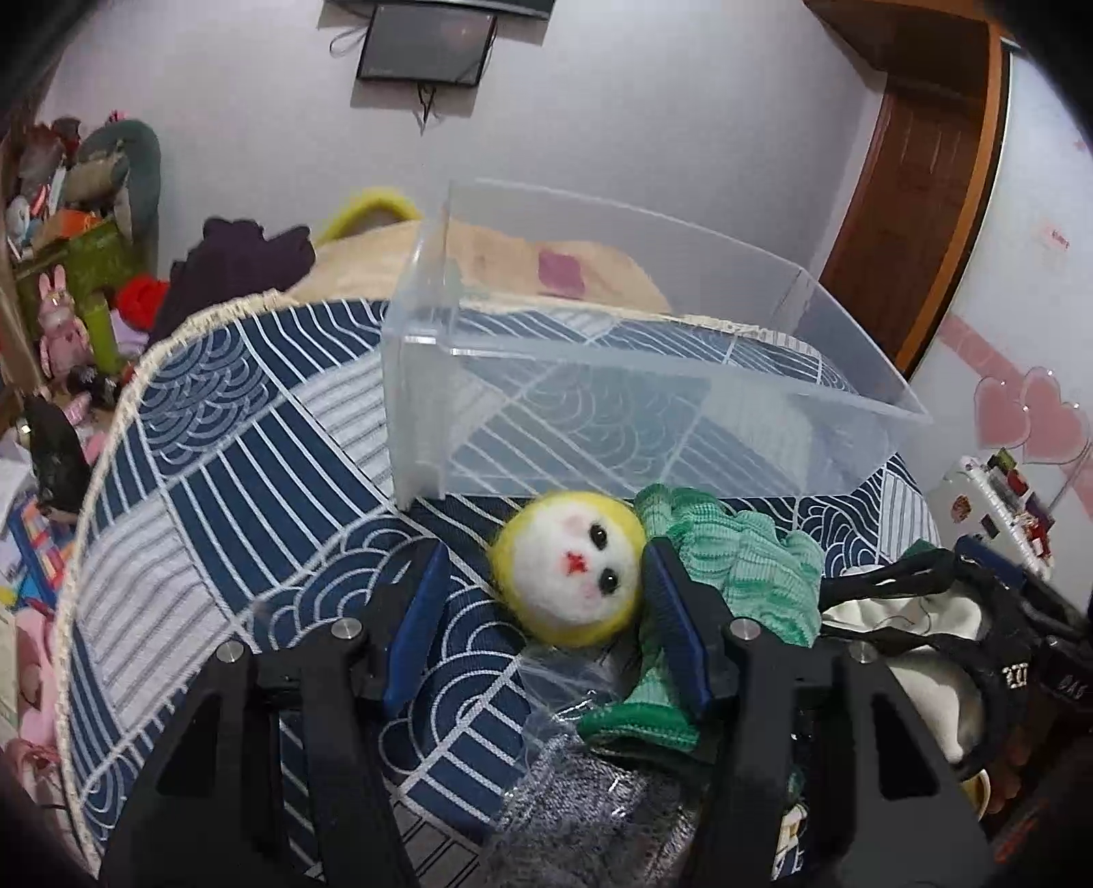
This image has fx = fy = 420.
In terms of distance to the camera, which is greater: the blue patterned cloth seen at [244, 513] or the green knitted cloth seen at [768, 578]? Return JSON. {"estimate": "blue patterned cloth"}
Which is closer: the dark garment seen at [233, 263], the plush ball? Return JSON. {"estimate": "plush ball"}
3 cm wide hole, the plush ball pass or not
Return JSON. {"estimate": false}
